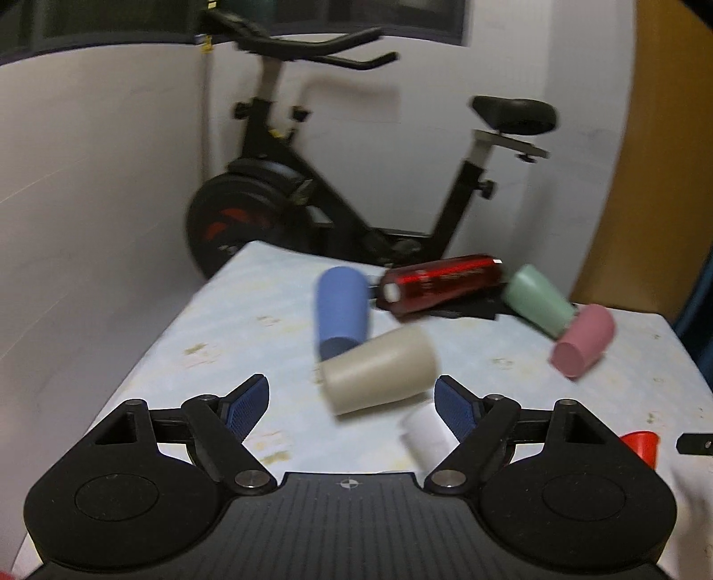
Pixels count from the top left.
Query: Which of these is closer to the viewer: pixel column 515, row 77 or pixel column 502, row 188?
Result: Pixel column 515, row 77
Query: Distance of pixel column 384, row 198 from the lens? [mm]
Result: 1113 mm
Query: whats closer to the camera pixel column 438, row 99 or pixel column 561, row 506
Result: Pixel column 561, row 506
